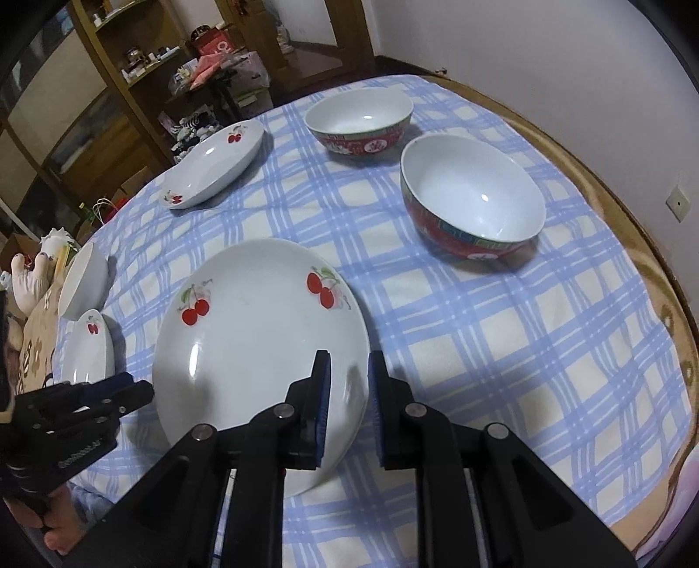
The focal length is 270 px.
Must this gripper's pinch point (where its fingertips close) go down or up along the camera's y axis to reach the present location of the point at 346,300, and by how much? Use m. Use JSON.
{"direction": "up", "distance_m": 0.030}

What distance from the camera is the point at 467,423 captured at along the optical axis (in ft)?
0.422

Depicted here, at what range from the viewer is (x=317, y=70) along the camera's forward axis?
1.489 metres

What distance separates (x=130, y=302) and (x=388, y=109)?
377 millimetres

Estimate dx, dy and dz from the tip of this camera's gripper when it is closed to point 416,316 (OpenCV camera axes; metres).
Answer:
(0.043, -0.019, 0.040)

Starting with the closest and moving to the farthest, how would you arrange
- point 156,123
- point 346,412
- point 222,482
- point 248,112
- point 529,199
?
point 222,482, point 346,412, point 529,199, point 156,123, point 248,112

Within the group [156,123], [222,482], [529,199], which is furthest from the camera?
[156,123]

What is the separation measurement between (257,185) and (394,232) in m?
0.173

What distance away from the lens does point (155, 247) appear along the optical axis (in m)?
0.269

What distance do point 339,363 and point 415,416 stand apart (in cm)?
9.1

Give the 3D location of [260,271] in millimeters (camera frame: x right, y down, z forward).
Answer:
(-68, -14, 198)

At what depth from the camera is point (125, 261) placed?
29.2 cm

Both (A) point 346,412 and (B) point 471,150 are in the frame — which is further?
(B) point 471,150

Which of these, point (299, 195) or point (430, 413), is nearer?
point (430, 413)

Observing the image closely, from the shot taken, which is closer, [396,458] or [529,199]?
[396,458]

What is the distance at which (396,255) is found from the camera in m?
0.199

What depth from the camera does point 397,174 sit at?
0.234 m

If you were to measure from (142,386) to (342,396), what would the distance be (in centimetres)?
15.1

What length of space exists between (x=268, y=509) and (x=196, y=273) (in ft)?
0.670

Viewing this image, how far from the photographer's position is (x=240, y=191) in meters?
0.285

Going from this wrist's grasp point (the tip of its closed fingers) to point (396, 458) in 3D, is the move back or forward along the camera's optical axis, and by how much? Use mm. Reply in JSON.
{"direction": "back", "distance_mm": 65}

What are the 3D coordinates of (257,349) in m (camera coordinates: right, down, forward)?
(-0.067, 0.044, 0.185)

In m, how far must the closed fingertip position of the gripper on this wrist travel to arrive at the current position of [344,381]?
0.029

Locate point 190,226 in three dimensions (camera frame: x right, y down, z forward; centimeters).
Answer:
(-18.0, -7.2, 26.2)

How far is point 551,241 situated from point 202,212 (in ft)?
1.157

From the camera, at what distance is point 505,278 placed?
167 millimetres

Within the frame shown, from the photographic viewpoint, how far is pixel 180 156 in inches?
39.37
